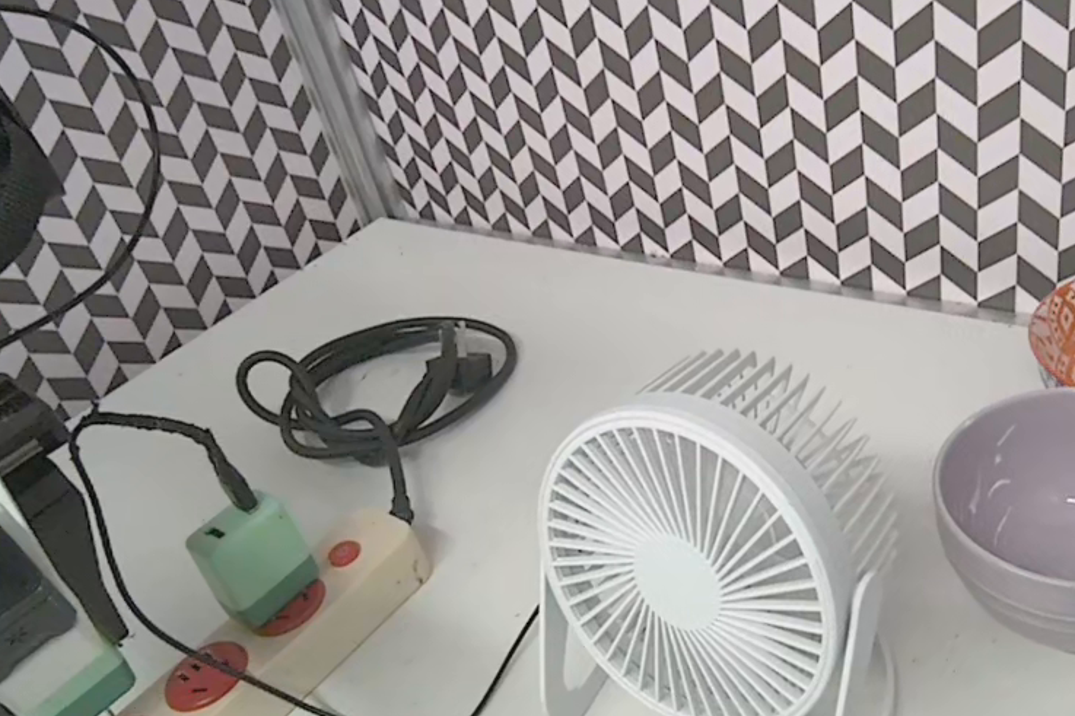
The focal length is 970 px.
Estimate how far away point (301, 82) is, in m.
0.835
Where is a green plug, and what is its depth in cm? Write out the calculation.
Position in the image: (251, 550)
Opposite edges: (222, 507), (285, 606)
Apparent size = sqrt((285 - 222)**2 + (606 - 507)**2) = 117 px
True size ~ 5.1 cm
Depth = focal length * true size / apparent size = 970 * 5.1 / 117 = 42.3 cm
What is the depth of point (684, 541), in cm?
33.2
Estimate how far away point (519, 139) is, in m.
0.748
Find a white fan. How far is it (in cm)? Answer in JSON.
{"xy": [718, 525], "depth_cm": 32.3}
